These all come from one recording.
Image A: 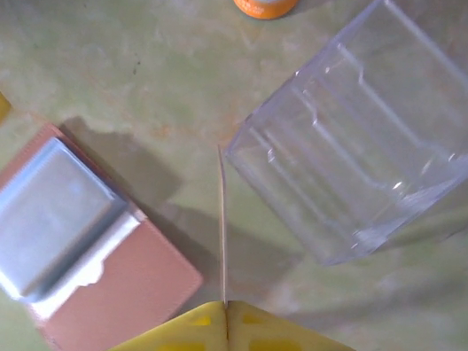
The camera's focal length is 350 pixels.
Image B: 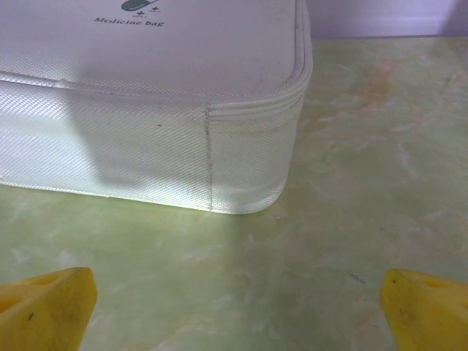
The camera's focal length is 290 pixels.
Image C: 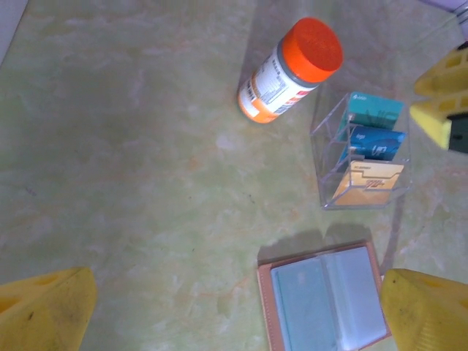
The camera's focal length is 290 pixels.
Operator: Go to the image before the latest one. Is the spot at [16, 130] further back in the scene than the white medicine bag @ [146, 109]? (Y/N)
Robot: Y.
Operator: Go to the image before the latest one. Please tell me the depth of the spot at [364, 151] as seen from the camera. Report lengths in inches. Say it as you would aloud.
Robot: Ten inches.
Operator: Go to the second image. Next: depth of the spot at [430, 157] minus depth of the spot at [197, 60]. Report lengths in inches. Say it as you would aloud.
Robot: Three inches.
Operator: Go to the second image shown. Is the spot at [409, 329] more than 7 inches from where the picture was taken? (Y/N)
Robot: N.
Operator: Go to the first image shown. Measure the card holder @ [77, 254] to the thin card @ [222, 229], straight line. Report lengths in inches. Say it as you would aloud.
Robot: Four inches.
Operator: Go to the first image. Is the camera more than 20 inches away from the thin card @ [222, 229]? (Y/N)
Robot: N.
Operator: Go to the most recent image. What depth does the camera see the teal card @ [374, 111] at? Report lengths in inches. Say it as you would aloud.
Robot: Thirteen inches.
